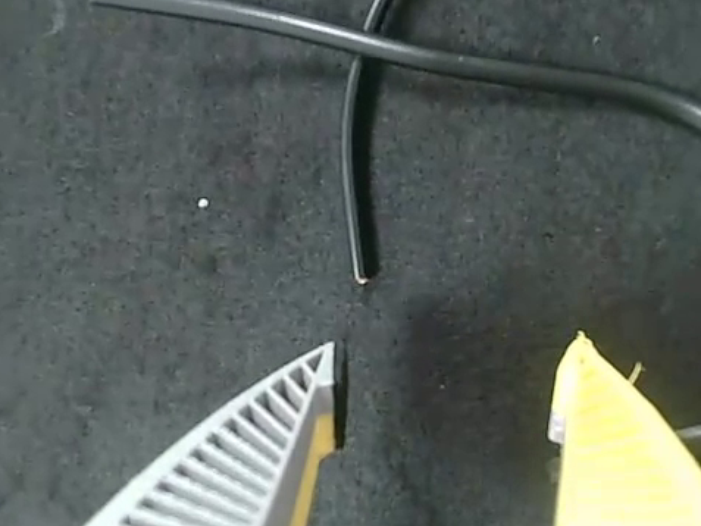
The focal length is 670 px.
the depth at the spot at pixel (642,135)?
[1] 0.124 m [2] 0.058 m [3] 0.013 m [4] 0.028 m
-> 1
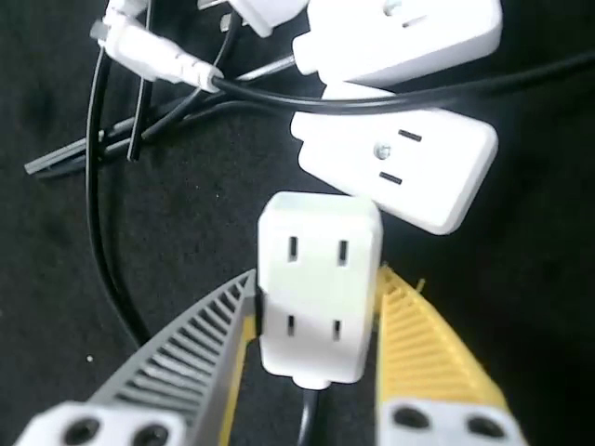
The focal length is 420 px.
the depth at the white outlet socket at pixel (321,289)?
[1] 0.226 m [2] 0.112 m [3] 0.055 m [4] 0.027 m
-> 2
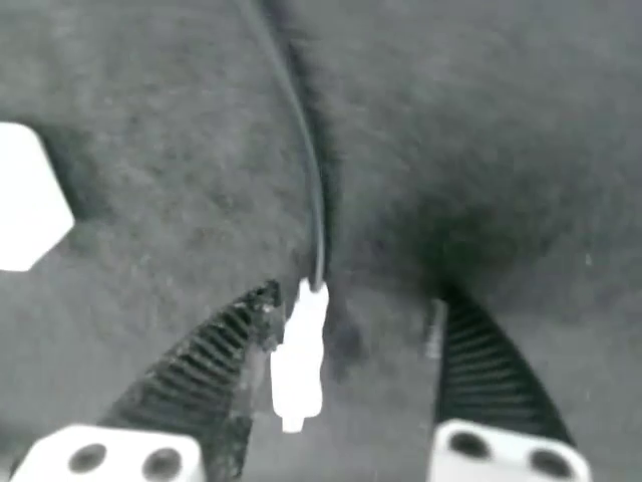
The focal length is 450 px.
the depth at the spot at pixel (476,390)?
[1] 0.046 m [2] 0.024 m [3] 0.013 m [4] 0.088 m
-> 4
